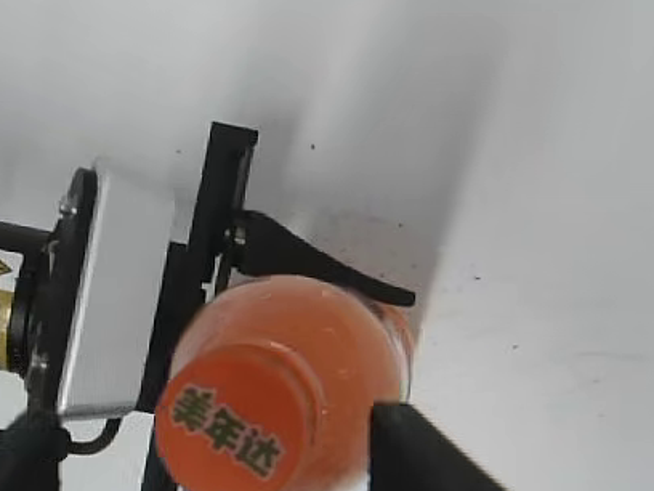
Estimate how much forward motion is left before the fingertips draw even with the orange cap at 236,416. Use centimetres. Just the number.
2.1

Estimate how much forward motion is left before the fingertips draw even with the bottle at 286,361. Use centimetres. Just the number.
2.7

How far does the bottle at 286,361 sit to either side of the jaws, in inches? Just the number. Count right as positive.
0.5

